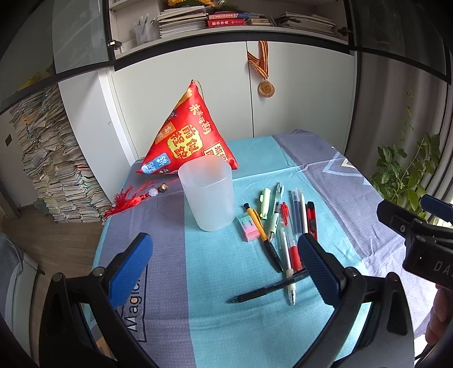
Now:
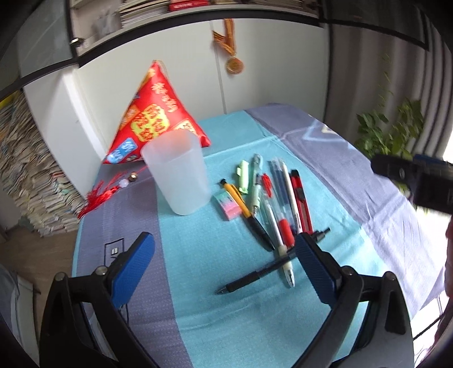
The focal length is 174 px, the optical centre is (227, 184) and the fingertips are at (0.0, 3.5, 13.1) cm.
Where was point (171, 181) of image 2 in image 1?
[203, 202]
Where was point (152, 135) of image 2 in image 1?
[185, 153]
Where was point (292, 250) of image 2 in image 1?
[297, 274]
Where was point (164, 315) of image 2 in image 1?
[179, 315]
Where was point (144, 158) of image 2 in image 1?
[179, 177]
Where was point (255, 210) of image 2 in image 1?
[271, 235]
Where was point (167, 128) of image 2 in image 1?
[200, 148]
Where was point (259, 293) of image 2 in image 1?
[264, 306]
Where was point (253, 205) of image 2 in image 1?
[270, 230]
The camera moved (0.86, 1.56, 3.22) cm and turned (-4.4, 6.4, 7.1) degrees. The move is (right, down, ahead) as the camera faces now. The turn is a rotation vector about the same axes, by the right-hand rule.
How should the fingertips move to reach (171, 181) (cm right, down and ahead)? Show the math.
Same point in image 1: (203, 202)
Lens distortion: too large to triangulate
Depth by eye ≈ 18.9 cm
Right of the camera ≈ -6.4 cm
Down from the camera ≈ -0.4 cm
Offset = (right, down, depth) − fingertips = (-6.4, -0.4, 18.9) − (0.0, 3.5, 13.1) = (-6.4, -3.9, 5.8) cm
Would the fingertips close on that exact spot? no
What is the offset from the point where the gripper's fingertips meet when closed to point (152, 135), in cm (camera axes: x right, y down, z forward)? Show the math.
Same point in image 1: (185, 153)
Lens distortion: too large to triangulate
Depth by eye ≈ 27.5 cm
Right of the camera ≈ -13.2 cm
Down from the camera ≈ -8.7 cm
Offset = (right, down, depth) − fingertips = (-13.2, -8.7, 27.5) − (0.0, 3.5, 13.1) = (-13.2, -12.2, 14.4) cm
Would the fingertips close on that exact spot? no
